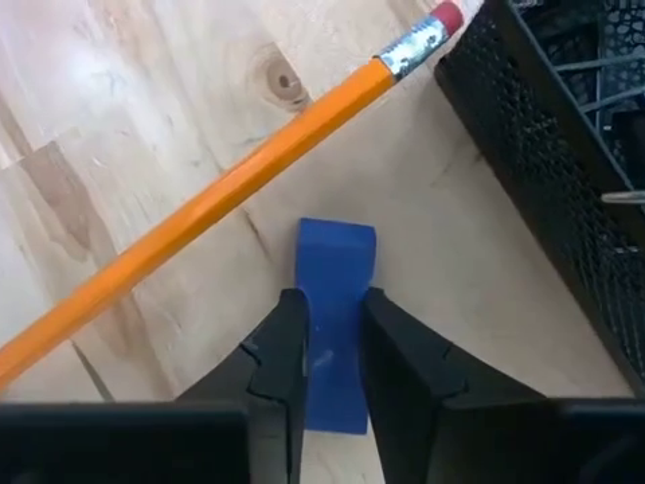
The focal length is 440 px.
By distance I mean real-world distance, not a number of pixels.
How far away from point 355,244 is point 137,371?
0.067 metres

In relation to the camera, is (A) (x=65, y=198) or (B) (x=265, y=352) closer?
(B) (x=265, y=352)

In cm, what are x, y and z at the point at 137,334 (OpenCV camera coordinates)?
(-5.0, 2.5, 11.5)

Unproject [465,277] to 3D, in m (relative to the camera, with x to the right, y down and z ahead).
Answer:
(0.039, 0.010, 0.121)

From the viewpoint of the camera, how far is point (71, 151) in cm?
11.4

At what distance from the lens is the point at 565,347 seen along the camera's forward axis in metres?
0.122

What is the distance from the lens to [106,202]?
114mm

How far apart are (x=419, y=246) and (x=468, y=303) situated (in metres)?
0.020

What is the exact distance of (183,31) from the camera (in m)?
0.118

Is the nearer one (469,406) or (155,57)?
(469,406)

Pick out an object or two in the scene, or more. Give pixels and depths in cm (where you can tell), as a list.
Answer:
- blue pen (335, 316): 10.5 cm
- organizer (604, 176)

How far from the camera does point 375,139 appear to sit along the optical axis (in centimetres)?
12.2

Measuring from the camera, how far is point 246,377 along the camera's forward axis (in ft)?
0.208

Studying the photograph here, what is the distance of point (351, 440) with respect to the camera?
115mm

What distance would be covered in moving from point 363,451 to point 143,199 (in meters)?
0.089

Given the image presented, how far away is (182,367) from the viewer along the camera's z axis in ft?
0.376

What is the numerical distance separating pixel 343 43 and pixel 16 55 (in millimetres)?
90

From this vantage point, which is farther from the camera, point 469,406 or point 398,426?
point 398,426
